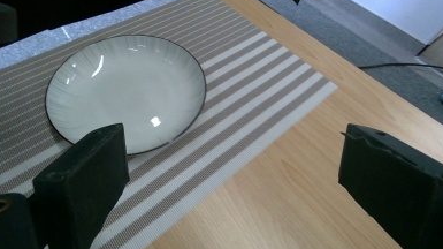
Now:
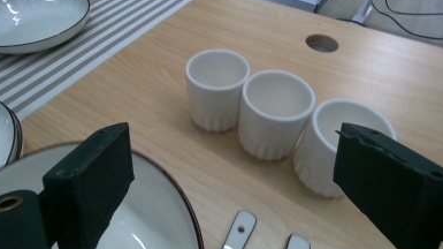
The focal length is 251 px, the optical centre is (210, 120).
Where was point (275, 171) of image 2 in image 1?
out of view
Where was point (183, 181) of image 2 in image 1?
out of view
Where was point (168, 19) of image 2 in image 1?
[299, 125]
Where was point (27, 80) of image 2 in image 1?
hidden
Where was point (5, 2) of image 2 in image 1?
[101, 49]
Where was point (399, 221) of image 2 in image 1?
on the gripper
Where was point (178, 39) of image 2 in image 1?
[313, 177]
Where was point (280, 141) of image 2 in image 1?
out of view
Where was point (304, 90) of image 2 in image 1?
out of view
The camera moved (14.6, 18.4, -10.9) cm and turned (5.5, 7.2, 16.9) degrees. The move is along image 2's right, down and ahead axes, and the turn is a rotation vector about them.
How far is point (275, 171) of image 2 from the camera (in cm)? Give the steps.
Match in image 1: out of view, so can't triangulate
Depth by eye ≈ 24.7 cm
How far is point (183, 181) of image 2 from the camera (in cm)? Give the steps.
Match in image 1: out of view, so can't triangulate
Depth by eye ≈ 24.1 cm
